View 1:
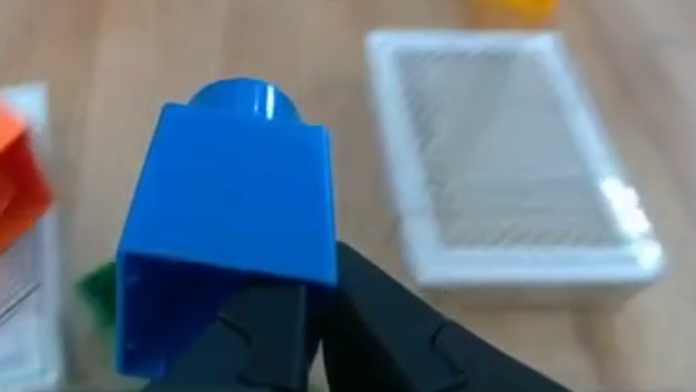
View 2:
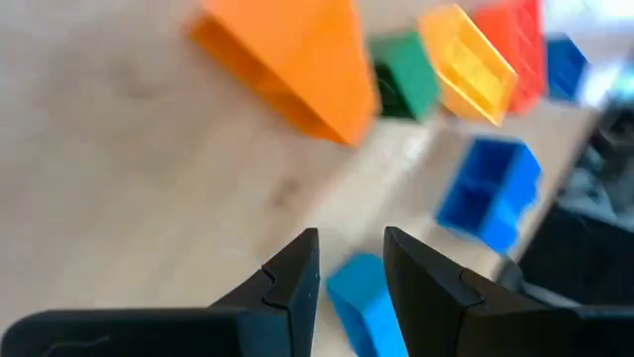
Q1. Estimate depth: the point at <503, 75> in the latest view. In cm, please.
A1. 17.1 cm or so.

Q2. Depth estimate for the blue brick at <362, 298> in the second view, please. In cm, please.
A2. 14.5 cm or so.

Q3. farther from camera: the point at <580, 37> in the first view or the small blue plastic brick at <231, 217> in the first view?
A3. That would be the point at <580, 37> in the first view.

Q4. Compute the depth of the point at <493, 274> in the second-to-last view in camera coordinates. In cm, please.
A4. Around 16.2 cm.

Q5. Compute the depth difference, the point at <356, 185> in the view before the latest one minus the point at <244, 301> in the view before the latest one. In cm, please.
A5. The point at <356, 185> in the view before the latest one is farther by 11.3 cm.

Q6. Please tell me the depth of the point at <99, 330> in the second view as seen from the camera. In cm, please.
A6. It's about 3.5 cm away.

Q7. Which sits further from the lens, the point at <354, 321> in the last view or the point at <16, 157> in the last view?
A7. The point at <354, 321> in the last view is farther.

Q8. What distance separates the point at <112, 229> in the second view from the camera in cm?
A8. Somewhere near 10.3 cm.

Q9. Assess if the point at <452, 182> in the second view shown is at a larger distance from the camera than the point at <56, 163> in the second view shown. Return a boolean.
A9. true

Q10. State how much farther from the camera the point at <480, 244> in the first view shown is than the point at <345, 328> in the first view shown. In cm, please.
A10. It's 8.3 cm deeper.

